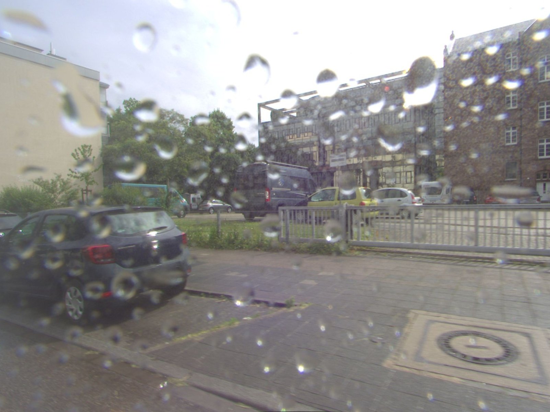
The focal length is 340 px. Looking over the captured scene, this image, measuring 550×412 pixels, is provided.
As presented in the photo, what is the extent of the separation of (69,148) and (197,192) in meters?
20.0

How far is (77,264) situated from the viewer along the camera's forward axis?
4402mm

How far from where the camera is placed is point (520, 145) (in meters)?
35.3

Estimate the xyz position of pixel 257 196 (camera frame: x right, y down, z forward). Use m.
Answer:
(-0.71, -0.41, 14.82)

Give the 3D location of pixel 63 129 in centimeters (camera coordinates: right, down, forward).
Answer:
(-2185, -757, 3663)

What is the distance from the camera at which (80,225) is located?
4.64 meters

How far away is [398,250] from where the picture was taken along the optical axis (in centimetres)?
821

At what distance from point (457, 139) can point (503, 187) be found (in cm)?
727

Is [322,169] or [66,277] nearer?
[66,277]

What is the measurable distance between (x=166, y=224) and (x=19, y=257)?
211 centimetres

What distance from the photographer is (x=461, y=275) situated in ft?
18.6

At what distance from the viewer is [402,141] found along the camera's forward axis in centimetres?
4281

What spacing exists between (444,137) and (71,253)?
43.3 metres

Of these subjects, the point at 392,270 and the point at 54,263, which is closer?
the point at 54,263

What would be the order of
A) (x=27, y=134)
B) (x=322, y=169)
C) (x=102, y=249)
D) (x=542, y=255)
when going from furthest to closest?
(x=322, y=169) > (x=27, y=134) > (x=542, y=255) > (x=102, y=249)

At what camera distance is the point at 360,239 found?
859 cm

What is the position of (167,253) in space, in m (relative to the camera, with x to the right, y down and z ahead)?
(-1.56, 0.68, 5.06)

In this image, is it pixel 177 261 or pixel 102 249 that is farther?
pixel 177 261

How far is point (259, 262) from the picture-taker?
781cm

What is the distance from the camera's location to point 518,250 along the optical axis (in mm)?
6536

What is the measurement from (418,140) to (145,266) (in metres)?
43.0

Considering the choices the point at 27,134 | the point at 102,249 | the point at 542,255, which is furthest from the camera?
the point at 27,134

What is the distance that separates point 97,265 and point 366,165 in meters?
44.4
